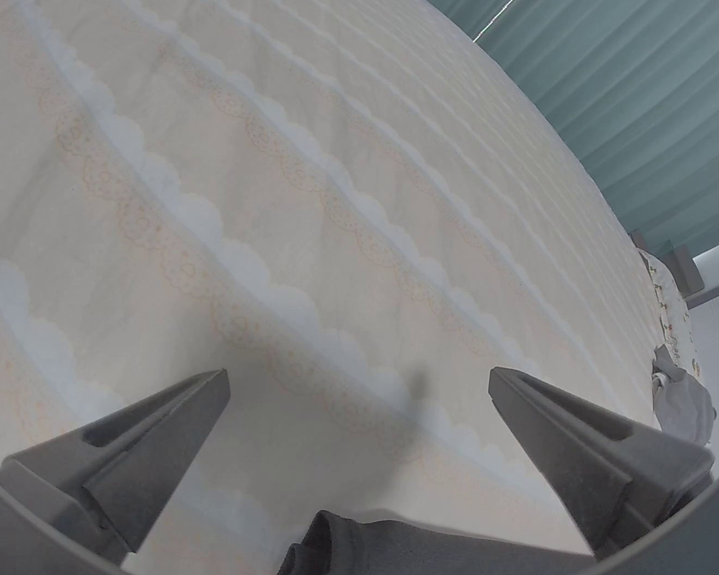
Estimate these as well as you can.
<question>Which one is closer up, pixel <348, 73> or pixel <351, 360>?</question>
<answer>I'd say pixel <351, 360>.</answer>
<question>Looking at this photo, what's the depth of pixel <459, 158>?</question>
<answer>I'd say 24.6 cm.</answer>
<question>camera to pixel <132, 138> distance pls</question>
<answer>Approximately 9.7 cm.</answer>
<question>Is it pixel <180, 257> or pixel <604, 249> that's farther from the camera?</question>
<answer>I'd go with pixel <604, 249>.</answer>
<question>What's the distance from my viewpoint to pixel <274, 282>?</question>
<answer>I'd say 11.8 cm.</answer>
<question>Calculate the distance from pixel <180, 257> to pixel <459, 158>.</question>
<answer>Around 24.8 cm, point to point.</answer>
